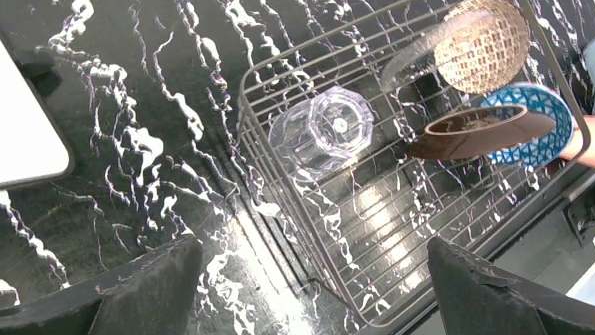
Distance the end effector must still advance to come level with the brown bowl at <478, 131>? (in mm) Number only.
224
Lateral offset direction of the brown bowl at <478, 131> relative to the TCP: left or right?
right
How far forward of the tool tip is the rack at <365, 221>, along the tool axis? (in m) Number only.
0.20
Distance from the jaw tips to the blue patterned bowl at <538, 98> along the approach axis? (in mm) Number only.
303
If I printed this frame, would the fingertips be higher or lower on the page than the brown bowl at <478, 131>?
Lower
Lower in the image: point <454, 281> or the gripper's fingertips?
Point <454, 281>
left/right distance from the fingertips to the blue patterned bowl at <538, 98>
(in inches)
right 10
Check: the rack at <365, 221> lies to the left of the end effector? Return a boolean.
False
